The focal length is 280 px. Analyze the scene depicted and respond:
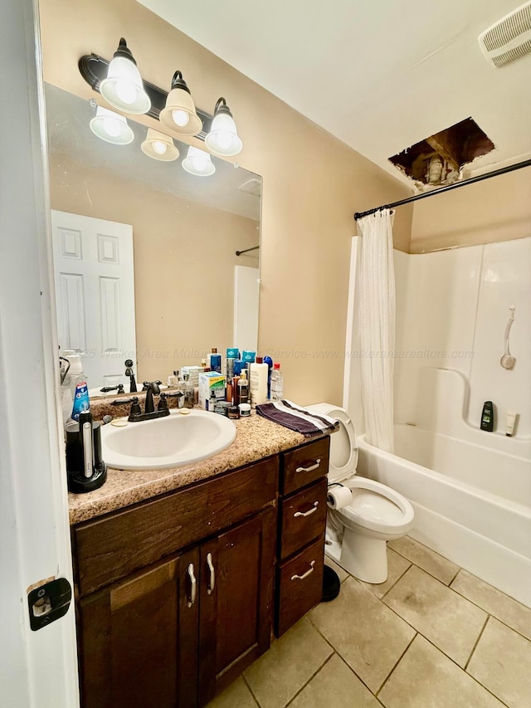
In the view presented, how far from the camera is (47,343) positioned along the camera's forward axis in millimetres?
344

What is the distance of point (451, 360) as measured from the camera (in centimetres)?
222

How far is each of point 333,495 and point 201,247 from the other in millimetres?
1309

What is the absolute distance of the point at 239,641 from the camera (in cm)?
92

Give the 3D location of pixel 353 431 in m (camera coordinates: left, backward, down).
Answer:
(-0.53, -1.69, 0.46)

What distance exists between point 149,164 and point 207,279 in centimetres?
48

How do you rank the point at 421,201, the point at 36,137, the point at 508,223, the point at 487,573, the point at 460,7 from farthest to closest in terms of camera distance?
the point at 421,201 → the point at 508,223 → the point at 487,573 → the point at 460,7 → the point at 36,137

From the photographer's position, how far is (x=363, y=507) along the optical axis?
60.7 inches

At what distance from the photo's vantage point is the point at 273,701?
975mm

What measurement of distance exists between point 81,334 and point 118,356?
15 centimetres

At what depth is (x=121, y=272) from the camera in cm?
108

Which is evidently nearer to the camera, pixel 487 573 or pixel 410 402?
pixel 487 573

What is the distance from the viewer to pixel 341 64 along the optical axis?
124cm

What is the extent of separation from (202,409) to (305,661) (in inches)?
41.5

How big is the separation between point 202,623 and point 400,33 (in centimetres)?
220

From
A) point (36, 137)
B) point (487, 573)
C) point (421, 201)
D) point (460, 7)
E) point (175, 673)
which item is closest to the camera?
point (36, 137)

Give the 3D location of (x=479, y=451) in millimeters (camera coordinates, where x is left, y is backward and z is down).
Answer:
(-1531, -2012, 695)

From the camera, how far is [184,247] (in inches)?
48.1

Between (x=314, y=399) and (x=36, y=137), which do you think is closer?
(x=36, y=137)

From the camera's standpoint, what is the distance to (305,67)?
126cm

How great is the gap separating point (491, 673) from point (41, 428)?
1749mm

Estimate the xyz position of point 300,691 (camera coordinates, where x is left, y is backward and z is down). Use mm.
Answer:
(-126, -1003, 1206)

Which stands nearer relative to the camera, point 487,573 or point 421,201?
point 487,573
